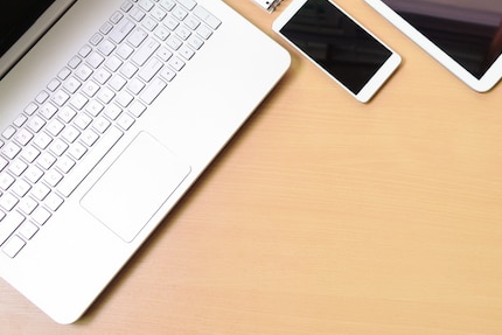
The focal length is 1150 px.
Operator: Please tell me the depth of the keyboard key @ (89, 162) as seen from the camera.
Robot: 1.29 m
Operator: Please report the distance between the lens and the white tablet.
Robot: 1.33 m
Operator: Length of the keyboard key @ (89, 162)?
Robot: 0.10 m
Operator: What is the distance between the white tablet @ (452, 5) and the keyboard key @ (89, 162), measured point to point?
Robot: 0.45 m
